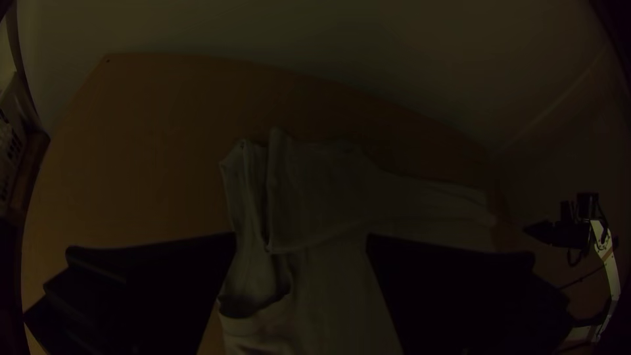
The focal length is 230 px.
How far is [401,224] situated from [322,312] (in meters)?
0.187

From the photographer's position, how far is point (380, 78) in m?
0.470

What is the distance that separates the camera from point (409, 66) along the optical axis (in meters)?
0.435

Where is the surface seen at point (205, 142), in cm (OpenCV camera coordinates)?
(-12.6, -5.0, 27.8)

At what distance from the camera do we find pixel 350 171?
0.320 meters

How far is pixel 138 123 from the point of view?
0.252 meters

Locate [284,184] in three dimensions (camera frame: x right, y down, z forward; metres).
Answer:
(-0.020, 0.005, 0.269)

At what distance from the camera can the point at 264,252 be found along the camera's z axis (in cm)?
22.1

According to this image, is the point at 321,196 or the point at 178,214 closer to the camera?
the point at 178,214

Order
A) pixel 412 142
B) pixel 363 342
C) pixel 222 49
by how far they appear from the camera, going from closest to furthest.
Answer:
pixel 363 342 < pixel 222 49 < pixel 412 142

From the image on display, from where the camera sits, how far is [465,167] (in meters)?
0.542

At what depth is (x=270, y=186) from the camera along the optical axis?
0.256m

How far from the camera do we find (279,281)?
0.214m

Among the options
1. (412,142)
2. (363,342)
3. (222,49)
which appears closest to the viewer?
(363,342)

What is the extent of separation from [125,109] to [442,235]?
0.580 meters

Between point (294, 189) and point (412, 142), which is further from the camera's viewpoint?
point (412, 142)

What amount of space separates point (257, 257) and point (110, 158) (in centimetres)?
22.6

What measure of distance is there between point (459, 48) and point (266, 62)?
45.5 centimetres

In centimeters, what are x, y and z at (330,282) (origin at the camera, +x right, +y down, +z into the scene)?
(3.4, 11.9, 24.4)

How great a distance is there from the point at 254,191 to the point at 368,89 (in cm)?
40.0

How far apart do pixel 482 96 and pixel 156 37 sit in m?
0.872

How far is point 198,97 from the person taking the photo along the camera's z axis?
0.311m
